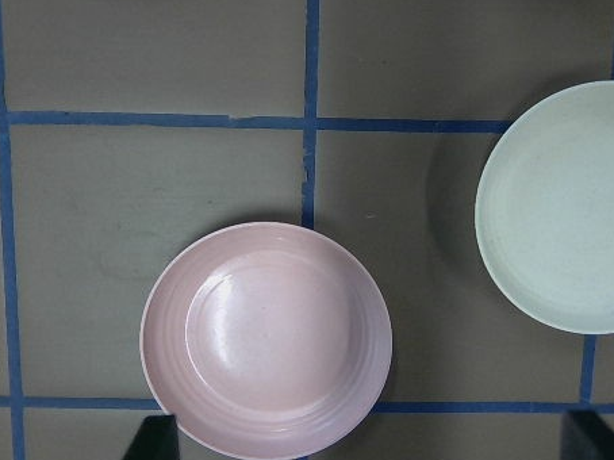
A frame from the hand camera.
Measured along the approach axis, the fingertips are short of the pink plate @ x=268, y=340 by 35 cm.
In the wrist camera view, aligning the jaws with the cream plate @ x=603, y=207 takes a move of 22 cm to the right and 1 cm up.
To center on the pink plate @ x=268, y=340, the arm must translate left.
